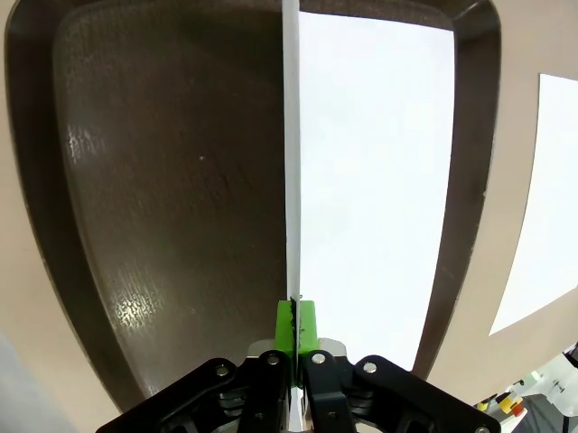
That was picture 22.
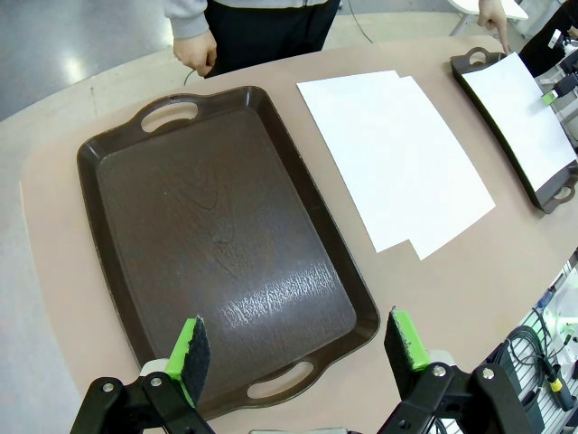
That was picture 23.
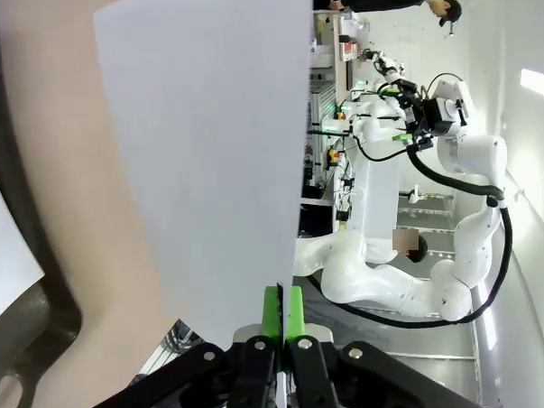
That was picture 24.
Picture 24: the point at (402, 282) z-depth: 865 millimetres
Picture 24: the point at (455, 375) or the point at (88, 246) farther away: the point at (455, 375)
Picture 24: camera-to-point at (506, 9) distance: 2579 millimetres
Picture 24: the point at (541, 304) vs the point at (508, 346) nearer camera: the point at (541, 304)
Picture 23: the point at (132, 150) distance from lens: 413 millimetres
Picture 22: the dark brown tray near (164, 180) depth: 175 millimetres
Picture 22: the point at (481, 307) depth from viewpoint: 295 millimetres
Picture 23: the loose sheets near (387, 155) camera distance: 493 millimetres
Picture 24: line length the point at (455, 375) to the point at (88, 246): 4286 millimetres
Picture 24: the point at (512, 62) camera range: 2711 millimetres
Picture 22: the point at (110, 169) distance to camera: 166 millimetres
